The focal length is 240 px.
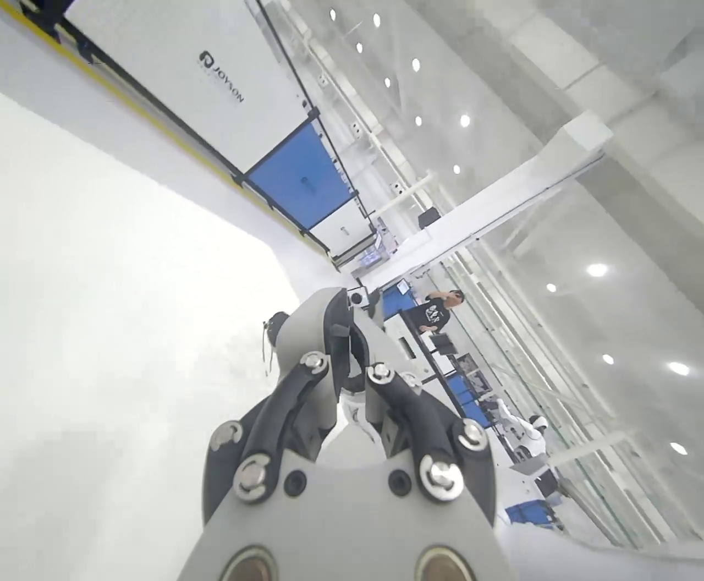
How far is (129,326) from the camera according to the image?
0.892 feet

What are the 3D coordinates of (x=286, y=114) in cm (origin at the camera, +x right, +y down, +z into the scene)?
(-35.2, -113.0, 156.2)

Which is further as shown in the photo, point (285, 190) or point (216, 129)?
point (285, 190)

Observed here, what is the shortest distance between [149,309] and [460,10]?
14.294ft

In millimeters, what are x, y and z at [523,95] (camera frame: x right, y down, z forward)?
(1950, -2107, 2628)

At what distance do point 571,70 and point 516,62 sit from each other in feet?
1.818

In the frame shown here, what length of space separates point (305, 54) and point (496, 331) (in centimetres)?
588.1

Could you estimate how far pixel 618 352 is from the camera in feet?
10.411

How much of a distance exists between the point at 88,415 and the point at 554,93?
376.2cm

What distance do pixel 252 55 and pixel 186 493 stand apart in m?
1.768

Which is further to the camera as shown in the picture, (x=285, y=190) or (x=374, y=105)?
(x=374, y=105)

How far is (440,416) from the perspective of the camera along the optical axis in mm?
74

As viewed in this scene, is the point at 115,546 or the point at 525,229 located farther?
the point at 525,229

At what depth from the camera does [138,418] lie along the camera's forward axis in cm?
23.9

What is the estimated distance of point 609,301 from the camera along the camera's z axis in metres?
2.963

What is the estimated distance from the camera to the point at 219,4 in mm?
1076

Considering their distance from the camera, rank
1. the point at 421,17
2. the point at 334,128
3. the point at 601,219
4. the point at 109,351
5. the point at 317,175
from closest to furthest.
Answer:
the point at 109,351, the point at 317,175, the point at 601,219, the point at 421,17, the point at 334,128

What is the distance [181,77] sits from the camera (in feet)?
4.018

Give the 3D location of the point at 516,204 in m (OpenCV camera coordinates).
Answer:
(1.806, -0.898, 2.532)

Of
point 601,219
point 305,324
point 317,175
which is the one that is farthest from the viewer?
point 601,219

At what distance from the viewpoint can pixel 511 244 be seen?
154.41 inches

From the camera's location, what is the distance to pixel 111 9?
0.978m

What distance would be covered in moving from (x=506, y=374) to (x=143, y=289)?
5.577 m
